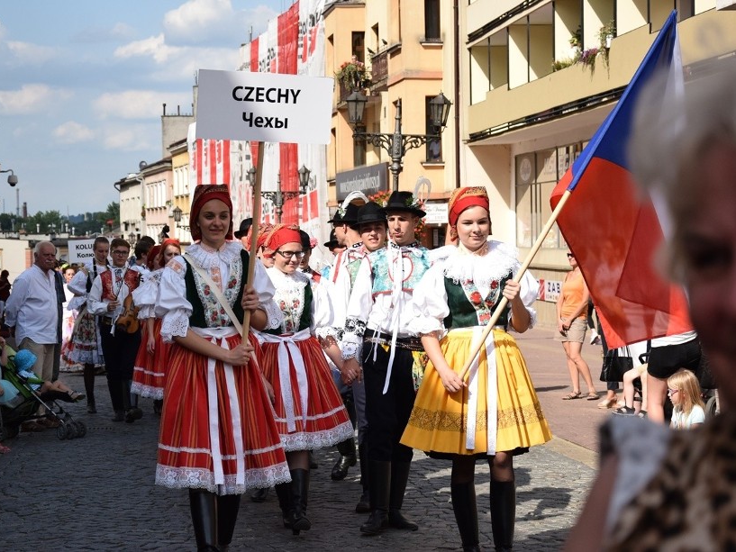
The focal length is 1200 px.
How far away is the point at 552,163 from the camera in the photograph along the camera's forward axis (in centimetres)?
2924

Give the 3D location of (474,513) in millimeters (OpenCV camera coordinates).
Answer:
(577, 1291, 6532)

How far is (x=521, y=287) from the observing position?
22.0 ft

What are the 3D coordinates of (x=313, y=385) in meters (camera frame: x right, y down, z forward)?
(-0.38, 0.78, 8.49)

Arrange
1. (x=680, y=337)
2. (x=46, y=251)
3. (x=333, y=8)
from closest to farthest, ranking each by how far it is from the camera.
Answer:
1. (x=680, y=337)
2. (x=46, y=251)
3. (x=333, y=8)

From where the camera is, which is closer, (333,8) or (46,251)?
(46,251)

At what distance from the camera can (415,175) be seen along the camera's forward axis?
36.1m

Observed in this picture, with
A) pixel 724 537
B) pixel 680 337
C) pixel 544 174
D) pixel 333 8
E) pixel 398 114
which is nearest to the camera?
pixel 724 537

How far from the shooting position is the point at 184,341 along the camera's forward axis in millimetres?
6370

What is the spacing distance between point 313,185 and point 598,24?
19.8 meters

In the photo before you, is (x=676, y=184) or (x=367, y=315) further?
(x=367, y=315)

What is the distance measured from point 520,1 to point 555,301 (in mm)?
7155

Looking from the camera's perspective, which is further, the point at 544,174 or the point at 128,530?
the point at 544,174

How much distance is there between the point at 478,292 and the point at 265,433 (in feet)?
4.64

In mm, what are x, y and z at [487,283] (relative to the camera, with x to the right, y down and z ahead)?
(660, 40, 6630)

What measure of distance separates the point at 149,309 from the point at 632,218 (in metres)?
7.27

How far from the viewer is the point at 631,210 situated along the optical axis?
5.28m

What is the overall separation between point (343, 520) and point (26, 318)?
7.38 m

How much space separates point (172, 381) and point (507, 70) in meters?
25.9

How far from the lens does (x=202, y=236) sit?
22.3 feet

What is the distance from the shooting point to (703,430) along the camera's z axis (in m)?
1.25

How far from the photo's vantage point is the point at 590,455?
10237mm

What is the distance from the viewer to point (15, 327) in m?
14.3
